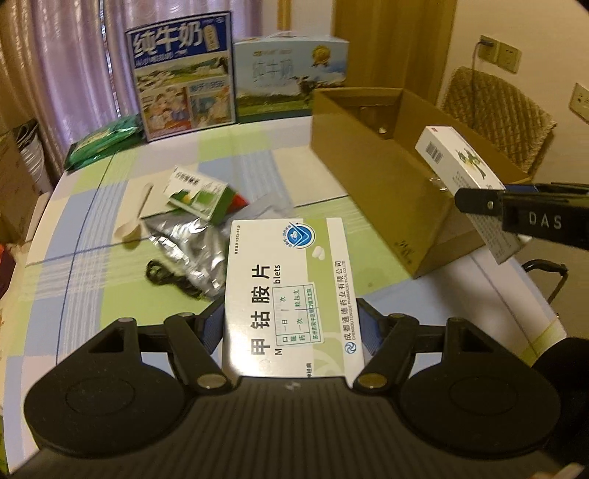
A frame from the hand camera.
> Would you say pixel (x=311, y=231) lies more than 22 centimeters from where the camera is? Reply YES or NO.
NO.
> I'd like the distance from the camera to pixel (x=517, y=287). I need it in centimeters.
That's 31 centimeters.
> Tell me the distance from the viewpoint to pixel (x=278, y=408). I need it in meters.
I'd say 0.05 meters.
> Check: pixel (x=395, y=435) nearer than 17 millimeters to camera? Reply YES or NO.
NO.
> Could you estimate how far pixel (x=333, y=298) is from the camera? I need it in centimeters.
Somewhere near 14 centimeters.
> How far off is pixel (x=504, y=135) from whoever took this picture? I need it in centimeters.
62 centimeters.
